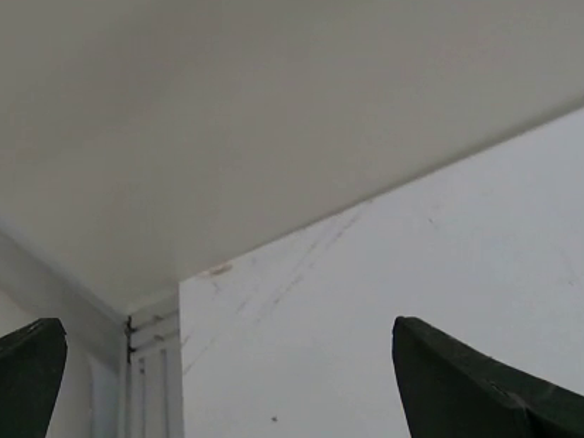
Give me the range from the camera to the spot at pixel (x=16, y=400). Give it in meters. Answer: Approximately 0.113 m.
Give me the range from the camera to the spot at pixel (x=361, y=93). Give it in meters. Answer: Approximately 0.530 m.
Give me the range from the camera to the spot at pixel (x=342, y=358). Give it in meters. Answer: Approximately 0.501 m.
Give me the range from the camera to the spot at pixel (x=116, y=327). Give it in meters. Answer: Approximately 0.683 m.
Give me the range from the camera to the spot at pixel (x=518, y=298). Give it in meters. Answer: Approximately 0.473 m.
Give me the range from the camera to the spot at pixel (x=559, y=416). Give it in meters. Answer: Approximately 0.080 m.
